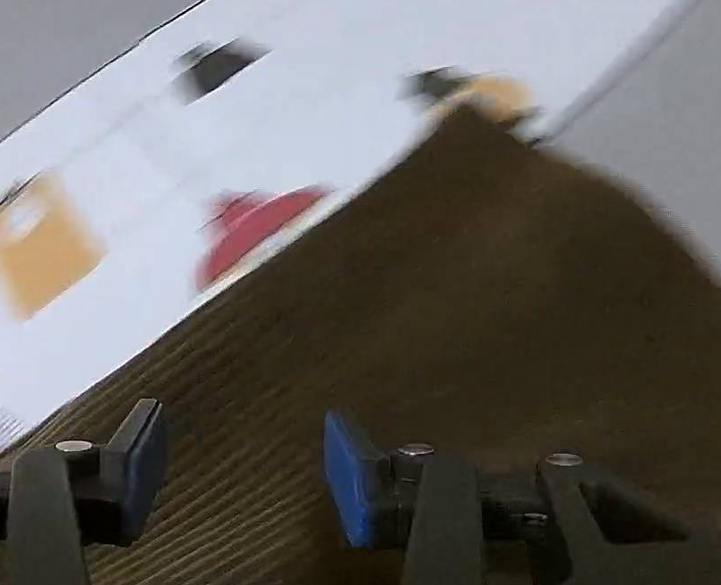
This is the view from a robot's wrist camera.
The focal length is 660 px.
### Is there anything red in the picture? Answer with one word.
Yes

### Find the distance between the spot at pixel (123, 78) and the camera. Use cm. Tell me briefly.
Depth: 44.3 centimeters.

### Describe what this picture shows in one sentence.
A robot gripper with blue-padded fingers is in front of a large dark brown, partly ridged surface, with a white surface behind it holding blurry red, dark and yellow-orange items.

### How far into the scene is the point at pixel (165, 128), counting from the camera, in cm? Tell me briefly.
Approximately 39.1 centimeters.

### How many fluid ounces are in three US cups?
There are 24 US fluid ounces in three US cups.

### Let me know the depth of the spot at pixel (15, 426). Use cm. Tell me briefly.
Roughly 28.2 centimeters from the viewpoint.

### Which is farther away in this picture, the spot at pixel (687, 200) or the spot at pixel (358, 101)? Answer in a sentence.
I'd go with the spot at pixel (358, 101).

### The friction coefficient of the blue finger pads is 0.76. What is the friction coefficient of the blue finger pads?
0.76

